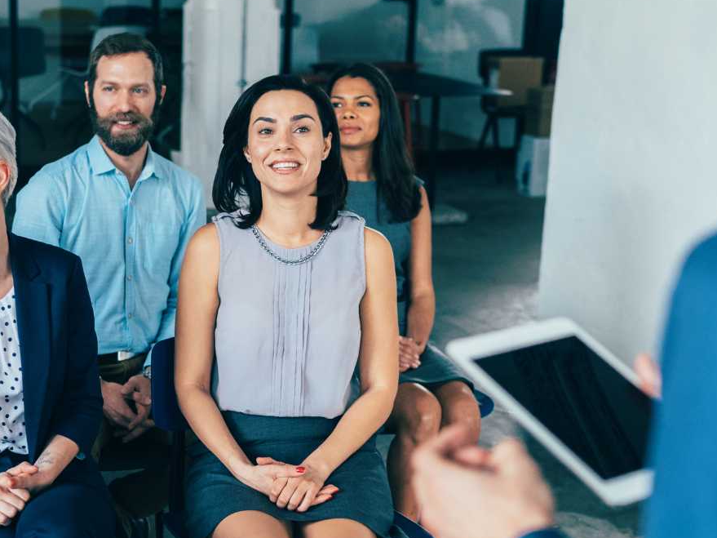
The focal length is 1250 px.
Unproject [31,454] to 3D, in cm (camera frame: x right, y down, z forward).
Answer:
(-71, 40, 267)

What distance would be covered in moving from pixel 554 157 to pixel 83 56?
5.98 m

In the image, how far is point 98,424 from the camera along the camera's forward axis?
2770mm

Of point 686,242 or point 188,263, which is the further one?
point 686,242

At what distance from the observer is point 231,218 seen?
3046 mm

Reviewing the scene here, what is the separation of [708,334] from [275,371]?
7.32ft

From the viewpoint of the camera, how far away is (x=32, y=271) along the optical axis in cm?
271

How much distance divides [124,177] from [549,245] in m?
1.83

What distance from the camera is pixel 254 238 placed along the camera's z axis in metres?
2.98

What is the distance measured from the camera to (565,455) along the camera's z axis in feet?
4.09

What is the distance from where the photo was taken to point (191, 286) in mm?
2931

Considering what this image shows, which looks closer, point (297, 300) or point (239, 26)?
point (297, 300)

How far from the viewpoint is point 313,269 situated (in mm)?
2960

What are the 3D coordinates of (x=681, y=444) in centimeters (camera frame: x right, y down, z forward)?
(19, 10, 77)

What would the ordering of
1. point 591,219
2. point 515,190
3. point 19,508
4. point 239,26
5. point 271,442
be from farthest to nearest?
point 515,190 > point 239,26 > point 591,219 > point 271,442 > point 19,508

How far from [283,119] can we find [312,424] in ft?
2.41

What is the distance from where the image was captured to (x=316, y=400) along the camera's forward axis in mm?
2956

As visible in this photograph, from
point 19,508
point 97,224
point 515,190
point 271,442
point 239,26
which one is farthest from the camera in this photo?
point 515,190

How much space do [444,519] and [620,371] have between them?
1.75ft

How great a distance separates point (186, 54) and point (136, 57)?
5.04 meters

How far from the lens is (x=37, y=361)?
2.67 m

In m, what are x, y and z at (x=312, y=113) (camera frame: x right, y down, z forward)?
(-0.11, -0.38, 3.06)

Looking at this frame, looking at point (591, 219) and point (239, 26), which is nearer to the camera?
point (591, 219)
